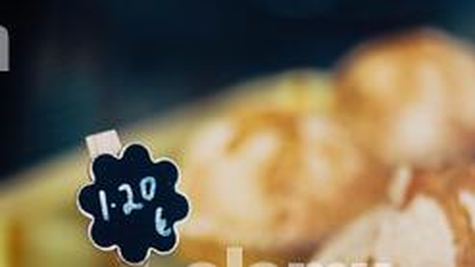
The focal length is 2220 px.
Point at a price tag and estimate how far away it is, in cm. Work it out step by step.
Location: (131, 198)
Edges: (102, 133), (156, 252)
Size in pixels = sqrt((156 - 102)**2 + (252 - 133)**2) = 131 px
Real size ~ 2.9 cm
Distance from the camera = focal length * real size / size in pixels = 2220 * 2.9 / 131 = 49.1 cm
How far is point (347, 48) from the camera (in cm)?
75.3
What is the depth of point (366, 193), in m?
0.629
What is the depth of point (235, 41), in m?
0.739
